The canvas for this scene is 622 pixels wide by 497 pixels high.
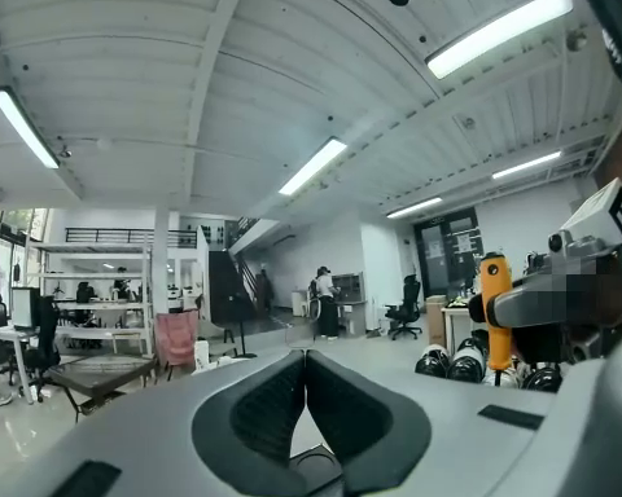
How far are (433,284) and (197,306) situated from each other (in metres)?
6.318

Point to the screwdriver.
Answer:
(495, 280)

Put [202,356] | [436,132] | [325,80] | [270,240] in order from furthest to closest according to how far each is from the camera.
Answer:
[270,240] → [436,132] → [325,80] → [202,356]

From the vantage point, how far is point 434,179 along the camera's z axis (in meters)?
3.493

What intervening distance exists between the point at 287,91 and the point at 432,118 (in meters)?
1.561

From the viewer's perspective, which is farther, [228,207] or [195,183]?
[228,207]

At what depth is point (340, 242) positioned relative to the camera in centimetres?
447.5

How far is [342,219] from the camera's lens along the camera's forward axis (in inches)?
175.54

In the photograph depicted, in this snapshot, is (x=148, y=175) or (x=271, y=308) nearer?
(x=148, y=175)

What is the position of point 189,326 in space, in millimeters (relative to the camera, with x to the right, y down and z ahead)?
(-1855, 1199, 2593)

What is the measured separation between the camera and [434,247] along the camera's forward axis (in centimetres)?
501.4

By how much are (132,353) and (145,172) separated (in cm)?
246.4

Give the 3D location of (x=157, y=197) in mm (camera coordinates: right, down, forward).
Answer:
(-2657, -916, 2844)

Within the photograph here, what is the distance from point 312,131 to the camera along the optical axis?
2.124m

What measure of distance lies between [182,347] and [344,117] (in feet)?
11.778

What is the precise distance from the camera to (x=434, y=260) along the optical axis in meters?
5.005

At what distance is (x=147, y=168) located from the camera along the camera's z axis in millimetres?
2163

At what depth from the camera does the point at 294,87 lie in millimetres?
1509
